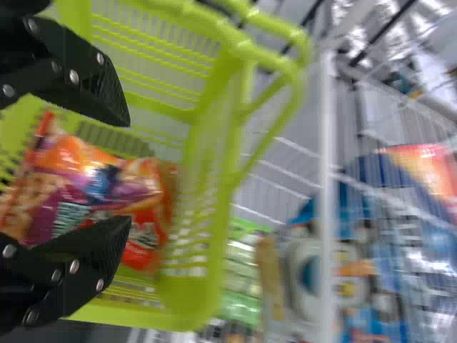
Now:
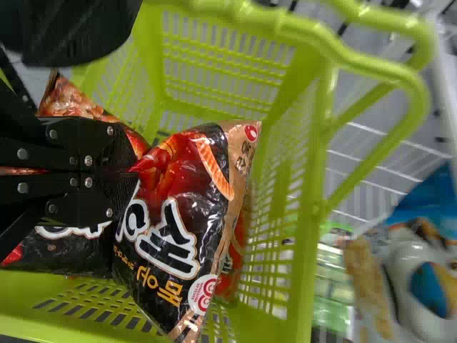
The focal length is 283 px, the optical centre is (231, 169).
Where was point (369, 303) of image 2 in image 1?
[269, 292]
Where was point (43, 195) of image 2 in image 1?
on the gripper
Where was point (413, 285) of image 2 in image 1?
[303, 275]
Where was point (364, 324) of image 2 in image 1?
[265, 311]
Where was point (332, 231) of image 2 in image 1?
[251, 232]
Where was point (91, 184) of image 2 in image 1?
moved
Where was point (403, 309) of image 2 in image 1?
[294, 295]
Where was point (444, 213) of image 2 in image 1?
hidden
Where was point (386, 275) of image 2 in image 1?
[284, 267]
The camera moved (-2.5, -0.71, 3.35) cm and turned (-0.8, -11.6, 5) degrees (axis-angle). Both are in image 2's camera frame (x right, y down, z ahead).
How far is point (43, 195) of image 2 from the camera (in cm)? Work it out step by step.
In image 1: it moves with the camera, so can't triangulate
Estimated depth ≈ 10.8 cm
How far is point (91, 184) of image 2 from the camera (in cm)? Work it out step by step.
In image 1: it moved, so can't triangulate
Estimated depth ≈ 13.1 cm
